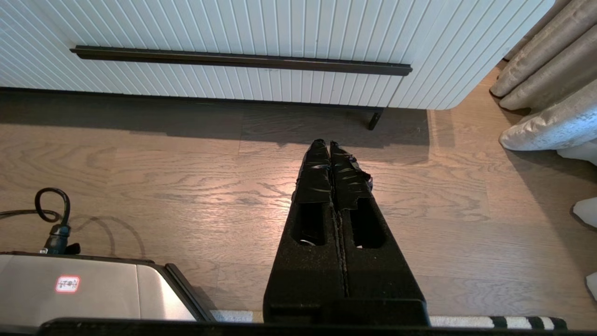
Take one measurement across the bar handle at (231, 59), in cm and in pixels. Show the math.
Physical size ≈ 59.9 cm
Opposite edges: (71, 51), (412, 70)
Size in pixels = sqrt((412 - 71)^2 + (70 - 51)^2) = 342 px
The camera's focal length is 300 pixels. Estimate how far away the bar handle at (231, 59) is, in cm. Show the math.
Depth = focal length * physical size / size in pixels = 300 * 59.9 / 342 = 52.5 cm
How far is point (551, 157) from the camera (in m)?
0.756
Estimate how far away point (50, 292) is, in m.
0.409
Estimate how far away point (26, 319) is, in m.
0.398
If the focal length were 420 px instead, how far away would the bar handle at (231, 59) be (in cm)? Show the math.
Depth = focal length * physical size / size in pixels = 420 * 59.9 / 342 = 73.6 cm
